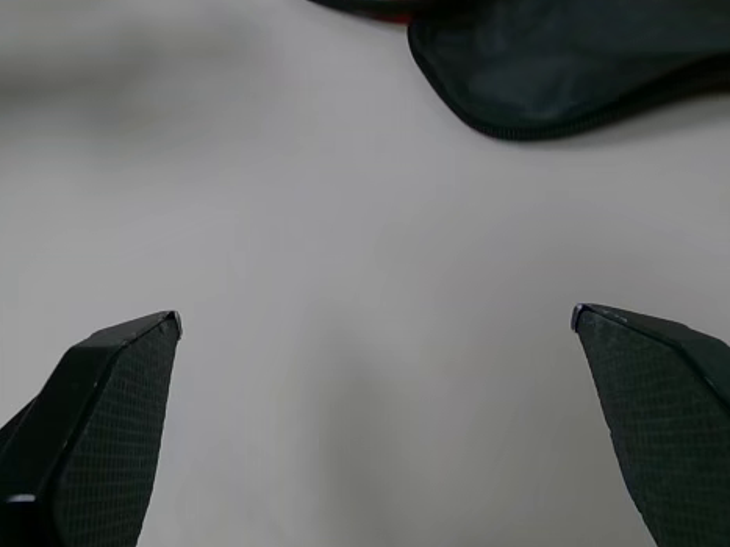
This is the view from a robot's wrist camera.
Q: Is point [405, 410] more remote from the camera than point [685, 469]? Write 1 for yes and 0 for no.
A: 1
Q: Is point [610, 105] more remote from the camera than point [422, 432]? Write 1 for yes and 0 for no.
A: 1
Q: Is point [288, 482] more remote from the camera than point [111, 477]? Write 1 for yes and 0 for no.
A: 1
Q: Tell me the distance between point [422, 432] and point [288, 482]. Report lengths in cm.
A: Roughly 4.0 cm.
